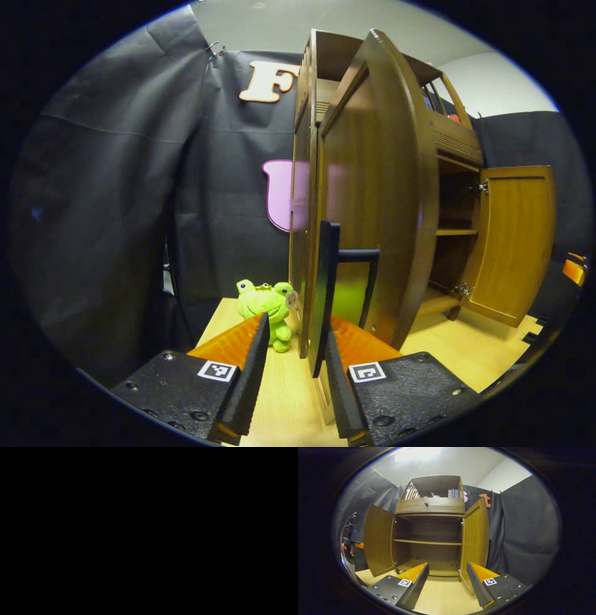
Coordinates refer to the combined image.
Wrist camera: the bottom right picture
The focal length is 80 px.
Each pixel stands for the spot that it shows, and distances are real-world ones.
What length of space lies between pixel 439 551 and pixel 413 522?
19.66 inches

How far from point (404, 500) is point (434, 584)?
0.794 m

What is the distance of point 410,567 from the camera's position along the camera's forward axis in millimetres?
546

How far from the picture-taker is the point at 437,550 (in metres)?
0.857

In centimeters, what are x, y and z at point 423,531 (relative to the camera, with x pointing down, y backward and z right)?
(-1.7, -84.4, -27.8)

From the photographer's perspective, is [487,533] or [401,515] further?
[401,515]

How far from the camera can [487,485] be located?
1381mm

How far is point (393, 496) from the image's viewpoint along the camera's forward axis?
0.697 m

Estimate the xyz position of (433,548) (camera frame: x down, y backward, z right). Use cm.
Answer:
(20.5, -85.5, -16.2)

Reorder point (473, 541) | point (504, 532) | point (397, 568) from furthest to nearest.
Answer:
point (504, 532), point (397, 568), point (473, 541)

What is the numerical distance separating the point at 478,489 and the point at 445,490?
0.603m

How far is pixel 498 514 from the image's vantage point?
0.918m

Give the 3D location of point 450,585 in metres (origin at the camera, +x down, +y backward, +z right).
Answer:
(0.474, -0.455, 0.021)

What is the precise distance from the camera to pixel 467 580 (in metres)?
0.342

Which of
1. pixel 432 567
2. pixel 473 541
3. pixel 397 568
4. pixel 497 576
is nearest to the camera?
pixel 497 576

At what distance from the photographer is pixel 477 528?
30.8 centimetres

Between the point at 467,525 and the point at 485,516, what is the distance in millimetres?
212

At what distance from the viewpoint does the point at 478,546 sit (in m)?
0.285

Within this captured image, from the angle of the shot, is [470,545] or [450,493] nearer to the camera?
[470,545]

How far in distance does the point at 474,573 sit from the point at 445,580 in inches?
23.03

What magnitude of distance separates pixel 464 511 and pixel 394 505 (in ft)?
2.903

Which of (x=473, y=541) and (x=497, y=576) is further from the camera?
(x=473, y=541)

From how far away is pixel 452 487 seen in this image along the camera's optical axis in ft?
2.637
